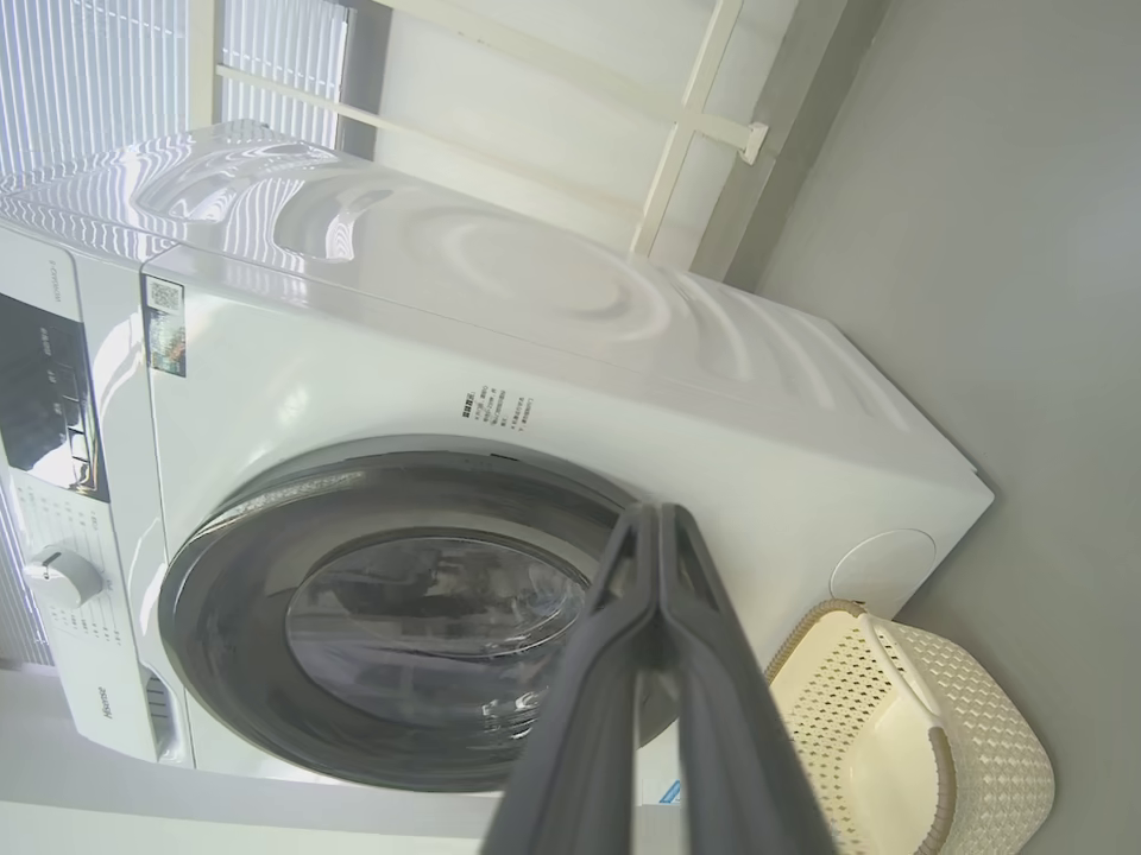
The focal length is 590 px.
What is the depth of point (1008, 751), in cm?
44.7
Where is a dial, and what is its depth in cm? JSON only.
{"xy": [61, 577], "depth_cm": 48.7}
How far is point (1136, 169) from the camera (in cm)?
51.1
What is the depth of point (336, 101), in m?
1.20
